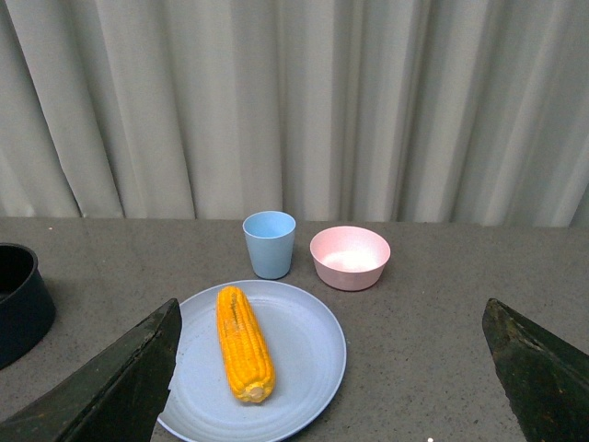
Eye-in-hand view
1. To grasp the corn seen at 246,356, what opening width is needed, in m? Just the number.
0.046
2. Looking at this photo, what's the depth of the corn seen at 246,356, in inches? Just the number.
14.6
